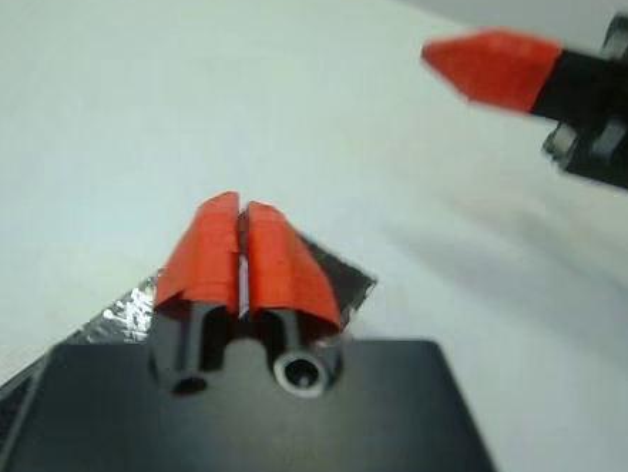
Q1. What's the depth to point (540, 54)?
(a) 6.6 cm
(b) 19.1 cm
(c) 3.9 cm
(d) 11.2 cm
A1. (b) 19.1 cm

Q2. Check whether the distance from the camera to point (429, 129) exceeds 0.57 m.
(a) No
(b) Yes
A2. (a) No

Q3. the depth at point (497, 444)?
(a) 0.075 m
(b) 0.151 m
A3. (b) 0.151 m

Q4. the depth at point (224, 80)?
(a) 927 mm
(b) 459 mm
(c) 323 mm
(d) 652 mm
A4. (c) 323 mm

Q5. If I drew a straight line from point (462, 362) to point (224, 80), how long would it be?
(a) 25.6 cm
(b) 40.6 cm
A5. (a) 25.6 cm

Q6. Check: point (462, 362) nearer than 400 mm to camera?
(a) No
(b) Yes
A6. (b) Yes

